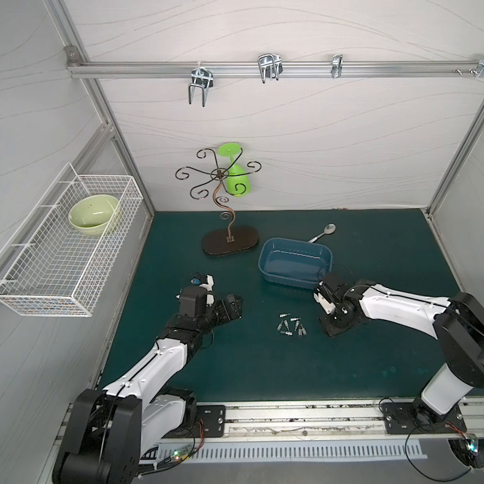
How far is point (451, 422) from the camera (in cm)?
74.5
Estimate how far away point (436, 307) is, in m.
0.516
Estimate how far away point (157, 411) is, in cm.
56.4
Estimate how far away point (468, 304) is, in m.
0.490
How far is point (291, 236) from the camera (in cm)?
113.8
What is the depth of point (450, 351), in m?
0.473
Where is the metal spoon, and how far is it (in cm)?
(330, 228), 116.3 cm
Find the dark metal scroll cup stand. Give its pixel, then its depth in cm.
(219, 244), 109.3 cm
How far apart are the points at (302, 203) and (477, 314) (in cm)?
82.9
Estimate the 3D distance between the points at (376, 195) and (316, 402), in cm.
81.6
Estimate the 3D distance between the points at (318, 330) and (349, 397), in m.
0.196
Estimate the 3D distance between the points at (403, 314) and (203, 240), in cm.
78.3
